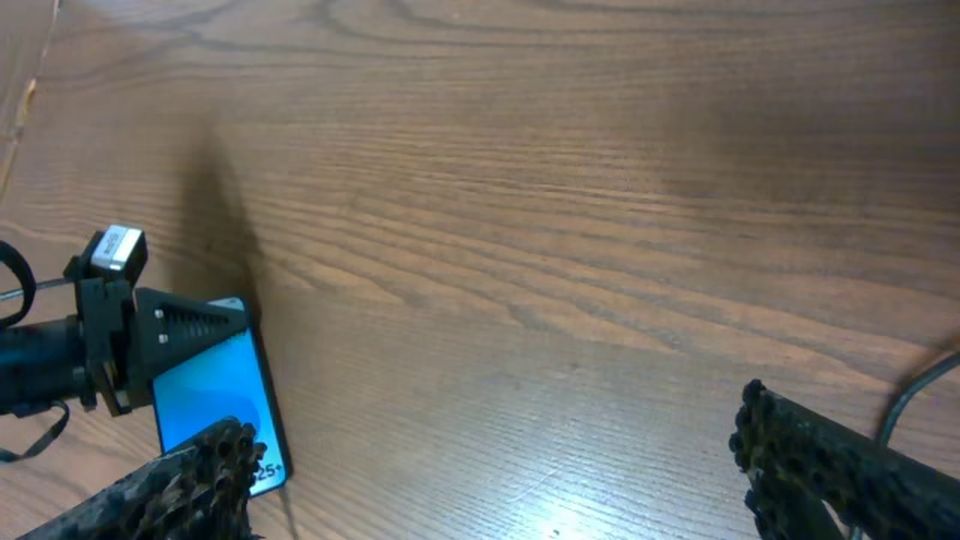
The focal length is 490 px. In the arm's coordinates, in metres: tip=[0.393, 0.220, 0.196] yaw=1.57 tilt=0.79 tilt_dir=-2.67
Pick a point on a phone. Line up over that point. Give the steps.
Phone: pixel (218, 387)
Where the gripper would land: (627, 412)
Gap right in the picture ~ -0.284 m
Gap up in the picture ~ 0.014 m
Picture right, in the arm's axes = (cos(yaw), sin(yaw)) = (cos(1.57), sin(1.57)) = (0.001, 1.000)
Picture up, in the arm's axes = (-sin(yaw), cos(yaw)) = (-1.000, 0.001)
Move = gap right * picture right + gap up * picture up = -0.284 * (0.001, 1.000) + 0.014 * (-1.000, 0.001) = (-0.014, -0.284) m
Goal = tip + move = (0.393, 0.220) + (-0.014, -0.284) = (0.379, -0.064) m
Distance to move = sqrt((-0.014)**2 + (-0.284)**2) = 0.284 m
Lined up before the move (within 0.02 m)? 0.284 >= 0.02, so no
